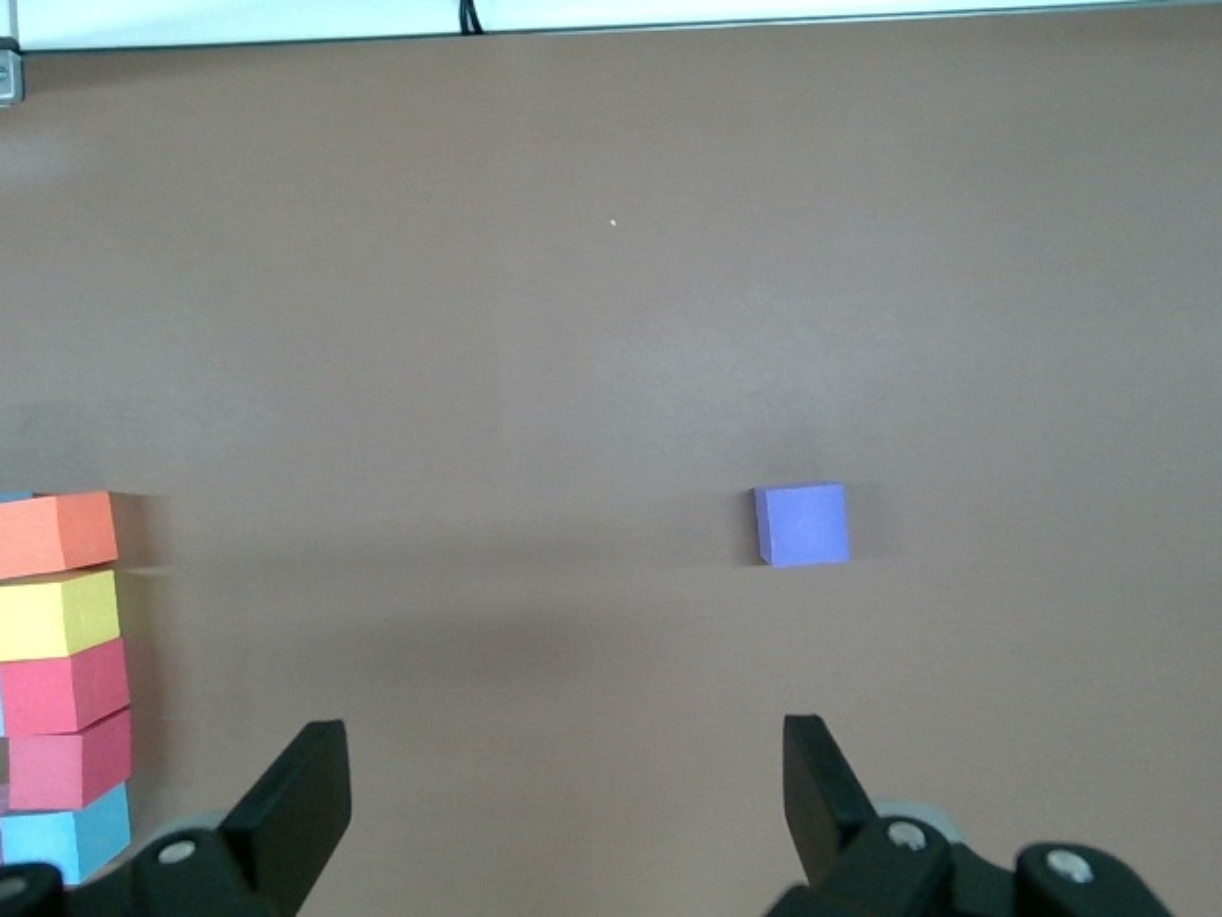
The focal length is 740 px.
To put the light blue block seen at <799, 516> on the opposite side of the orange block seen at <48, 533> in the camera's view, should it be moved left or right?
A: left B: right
A

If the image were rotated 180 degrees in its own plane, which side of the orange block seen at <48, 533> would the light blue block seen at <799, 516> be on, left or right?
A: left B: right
A

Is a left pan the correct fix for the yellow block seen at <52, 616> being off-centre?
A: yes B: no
A

